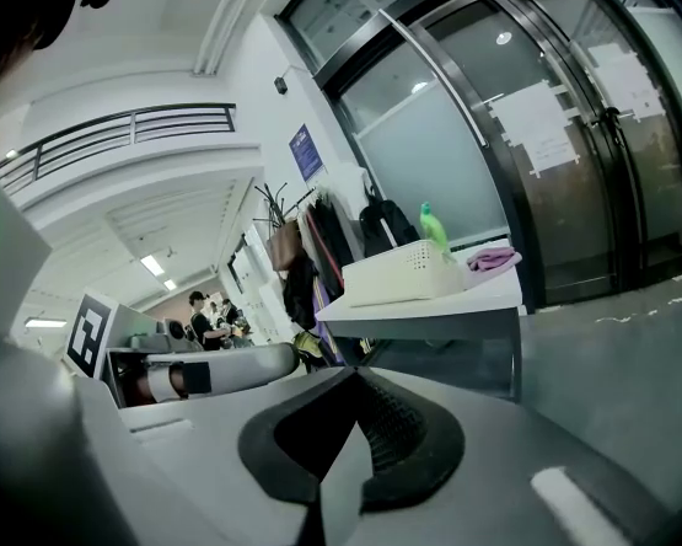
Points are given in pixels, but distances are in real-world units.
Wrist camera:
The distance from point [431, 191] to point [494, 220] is 1.8 ft.
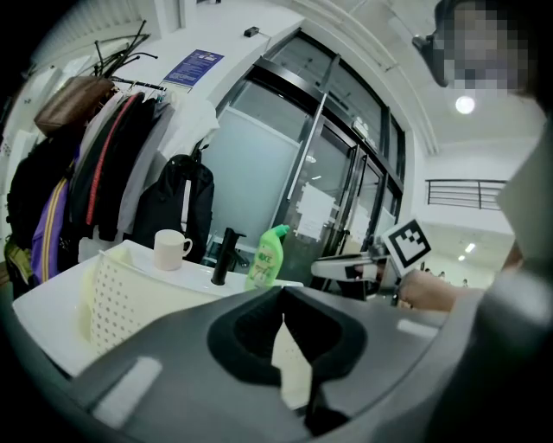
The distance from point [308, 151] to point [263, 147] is 1.6 ft.
